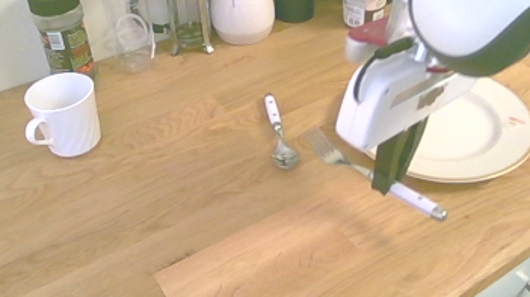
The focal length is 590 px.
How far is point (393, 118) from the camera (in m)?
0.535
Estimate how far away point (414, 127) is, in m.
0.599
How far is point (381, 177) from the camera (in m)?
0.631
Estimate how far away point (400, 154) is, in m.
0.605
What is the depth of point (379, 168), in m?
0.626
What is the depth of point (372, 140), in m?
0.526
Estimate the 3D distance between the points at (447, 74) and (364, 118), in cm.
9.7
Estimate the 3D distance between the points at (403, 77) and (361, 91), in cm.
4.2
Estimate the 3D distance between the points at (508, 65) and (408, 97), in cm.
17.1
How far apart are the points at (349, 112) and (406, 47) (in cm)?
7.6
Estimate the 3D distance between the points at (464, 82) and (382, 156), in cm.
11.4
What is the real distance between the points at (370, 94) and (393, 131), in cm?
6.7
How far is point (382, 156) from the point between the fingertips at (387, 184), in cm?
4.9
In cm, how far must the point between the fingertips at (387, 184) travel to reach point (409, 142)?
6.4
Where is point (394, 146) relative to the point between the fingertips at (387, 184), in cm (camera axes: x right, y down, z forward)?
-0.1, -4.5, -5.5
